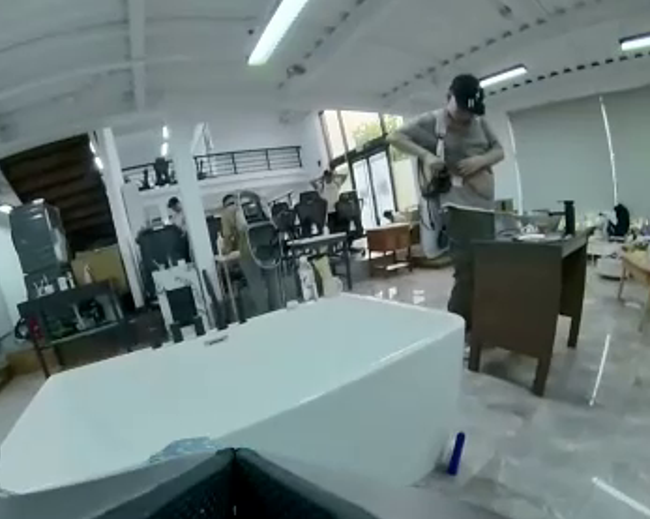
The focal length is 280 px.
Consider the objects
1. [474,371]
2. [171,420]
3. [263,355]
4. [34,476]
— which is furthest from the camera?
[474,371]

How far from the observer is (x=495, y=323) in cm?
149.4

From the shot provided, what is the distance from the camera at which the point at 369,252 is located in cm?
446.7

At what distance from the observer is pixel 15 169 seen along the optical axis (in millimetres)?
2225

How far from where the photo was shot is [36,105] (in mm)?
1840

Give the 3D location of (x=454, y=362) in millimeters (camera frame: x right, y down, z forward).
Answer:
(453, 331, 930)

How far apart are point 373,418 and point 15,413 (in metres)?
2.684

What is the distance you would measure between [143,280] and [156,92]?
7.390 ft

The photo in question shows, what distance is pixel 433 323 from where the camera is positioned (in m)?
0.967

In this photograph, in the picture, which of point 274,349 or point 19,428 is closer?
point 19,428

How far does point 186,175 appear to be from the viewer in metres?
2.975

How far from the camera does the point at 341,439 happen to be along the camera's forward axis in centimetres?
66.2

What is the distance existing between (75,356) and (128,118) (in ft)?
9.123

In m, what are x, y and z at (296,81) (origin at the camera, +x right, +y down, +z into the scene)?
(-0.247, -2.220, 3.367)

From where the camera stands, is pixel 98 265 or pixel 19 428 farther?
pixel 98 265

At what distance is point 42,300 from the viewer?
1.819 m

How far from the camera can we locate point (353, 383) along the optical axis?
2.196ft

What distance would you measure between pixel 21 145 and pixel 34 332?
212.4 cm

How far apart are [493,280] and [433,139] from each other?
32.79 inches

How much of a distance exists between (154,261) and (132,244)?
1.573ft

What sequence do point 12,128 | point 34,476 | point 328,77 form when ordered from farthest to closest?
point 328,77 → point 12,128 → point 34,476

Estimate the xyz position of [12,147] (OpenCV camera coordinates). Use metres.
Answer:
(-3.216, -1.466, 1.864)

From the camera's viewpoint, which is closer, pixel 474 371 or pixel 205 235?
pixel 474 371
